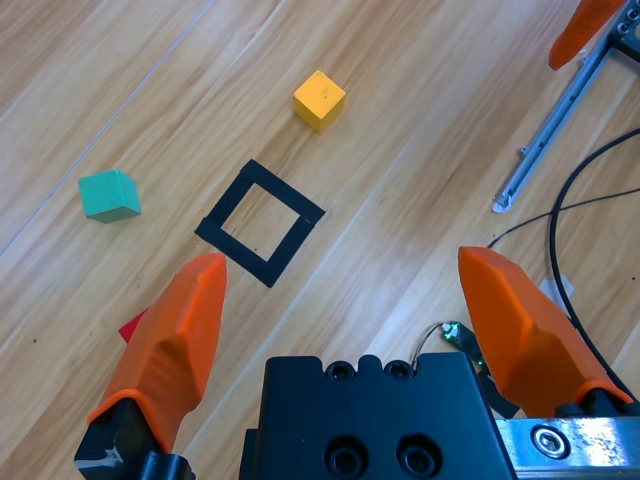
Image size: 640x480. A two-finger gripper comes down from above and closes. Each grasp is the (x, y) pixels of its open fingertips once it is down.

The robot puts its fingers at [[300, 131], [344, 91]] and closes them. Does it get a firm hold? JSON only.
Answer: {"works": true}

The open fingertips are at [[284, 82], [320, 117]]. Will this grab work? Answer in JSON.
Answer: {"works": false, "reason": "finger_hits_object"}

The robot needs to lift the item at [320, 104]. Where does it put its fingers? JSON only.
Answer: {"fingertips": [[287, 99], [351, 111]]}

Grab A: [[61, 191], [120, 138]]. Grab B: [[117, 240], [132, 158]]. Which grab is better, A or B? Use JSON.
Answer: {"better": "B", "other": "misses"}

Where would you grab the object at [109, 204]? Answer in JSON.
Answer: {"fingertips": [[106, 165], [120, 236]]}

